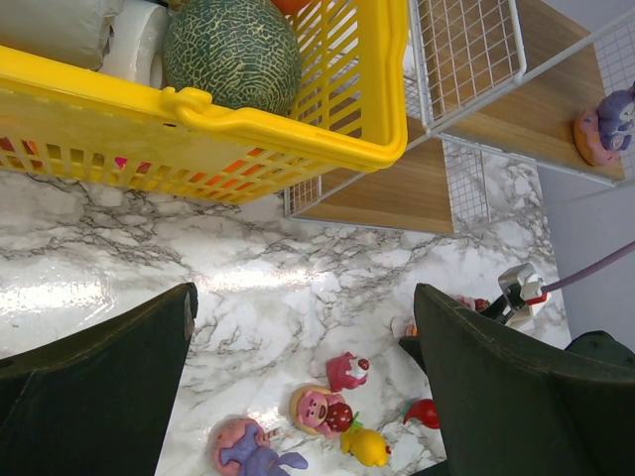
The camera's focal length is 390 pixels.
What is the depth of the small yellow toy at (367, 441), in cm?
42.8
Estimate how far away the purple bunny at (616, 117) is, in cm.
35.0
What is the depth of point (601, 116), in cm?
36.4
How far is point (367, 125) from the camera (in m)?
0.287
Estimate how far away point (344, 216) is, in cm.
52.1
